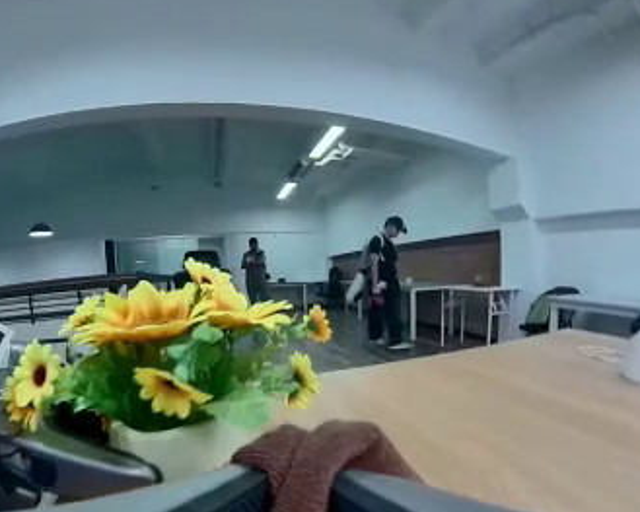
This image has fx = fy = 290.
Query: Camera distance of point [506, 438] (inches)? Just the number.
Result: 9.9
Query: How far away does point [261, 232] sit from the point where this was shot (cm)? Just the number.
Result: 543.6
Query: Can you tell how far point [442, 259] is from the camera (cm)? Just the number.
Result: 417.1
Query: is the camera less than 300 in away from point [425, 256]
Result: yes
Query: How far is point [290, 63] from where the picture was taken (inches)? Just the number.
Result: 82.1
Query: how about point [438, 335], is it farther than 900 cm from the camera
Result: no
